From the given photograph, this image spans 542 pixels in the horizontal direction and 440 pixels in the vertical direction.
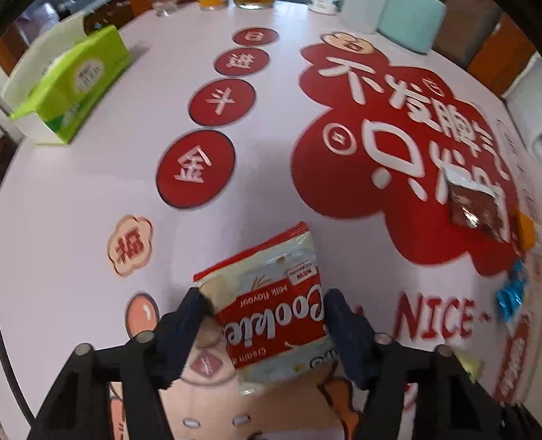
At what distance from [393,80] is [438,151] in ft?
0.317

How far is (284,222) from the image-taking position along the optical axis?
0.131 m

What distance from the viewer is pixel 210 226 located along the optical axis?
0.129 meters

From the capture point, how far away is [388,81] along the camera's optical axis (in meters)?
0.189

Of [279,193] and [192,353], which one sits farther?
[279,193]

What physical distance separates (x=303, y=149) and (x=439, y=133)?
15.4cm

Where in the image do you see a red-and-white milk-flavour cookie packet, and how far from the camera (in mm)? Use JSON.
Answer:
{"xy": [273, 310], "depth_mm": 101}

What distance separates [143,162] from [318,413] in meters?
0.200

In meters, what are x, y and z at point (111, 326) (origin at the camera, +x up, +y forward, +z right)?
(-0.065, 0.104, -0.098)

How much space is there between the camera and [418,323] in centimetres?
11.5

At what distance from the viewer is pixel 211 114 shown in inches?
6.16

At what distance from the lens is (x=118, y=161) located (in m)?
0.141

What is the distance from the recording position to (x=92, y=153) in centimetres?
14.4

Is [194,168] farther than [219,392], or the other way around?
[194,168]

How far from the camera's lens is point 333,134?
0.155 metres

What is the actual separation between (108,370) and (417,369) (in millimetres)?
111

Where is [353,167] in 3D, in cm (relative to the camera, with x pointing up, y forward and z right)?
(3.6, 14.7, 5.6)

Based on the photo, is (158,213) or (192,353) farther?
(158,213)

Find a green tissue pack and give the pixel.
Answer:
(73, 83)
